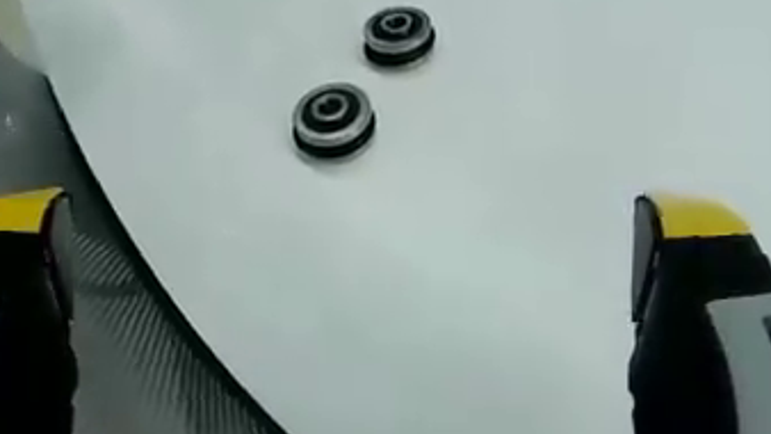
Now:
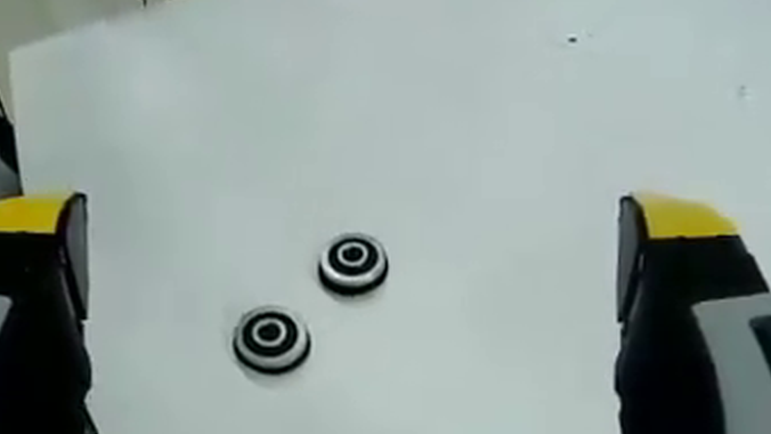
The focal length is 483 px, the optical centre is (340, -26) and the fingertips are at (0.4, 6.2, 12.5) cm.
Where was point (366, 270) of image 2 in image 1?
[412, 35]
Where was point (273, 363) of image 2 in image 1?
[337, 139]
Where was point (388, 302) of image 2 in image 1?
[438, 71]
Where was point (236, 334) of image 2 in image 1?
[294, 120]
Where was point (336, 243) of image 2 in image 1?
[377, 17]
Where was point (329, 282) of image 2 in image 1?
[376, 55]
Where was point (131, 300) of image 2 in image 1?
[174, 127]
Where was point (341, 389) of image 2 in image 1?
[405, 173]
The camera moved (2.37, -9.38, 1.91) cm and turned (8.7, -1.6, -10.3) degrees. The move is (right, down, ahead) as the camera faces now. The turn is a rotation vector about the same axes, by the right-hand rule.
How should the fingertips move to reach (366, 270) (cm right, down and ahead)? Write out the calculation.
Same point in image 1: (412, 35)
Lens distortion: too large to triangulate
Depth ≈ 25.4 cm
Right of the camera ≈ 1.6 cm
Down from the camera ≈ 18.0 cm
Offset = (right, down, depth) - fingertips = (1.6, 18.0, 25.4) - (0.4, 6.2, 12.5) = (1.2, 11.8, 12.9) cm
Is that point where the fingertips would close? no
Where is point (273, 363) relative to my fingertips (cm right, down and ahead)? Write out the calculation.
Same point in image 1: (337, 139)
Lens distortion: too large to triangulate
Depth ≈ 19.5 cm
Right of the camera ≈ -3.6 cm
Down from the camera ≈ 20.8 cm
Offset = (right, down, depth) - fingertips = (-3.6, 20.8, 19.5) - (0.4, 6.2, 12.5) = (-4.0, 14.6, 7.0) cm
Is that point where the fingertips would close? no
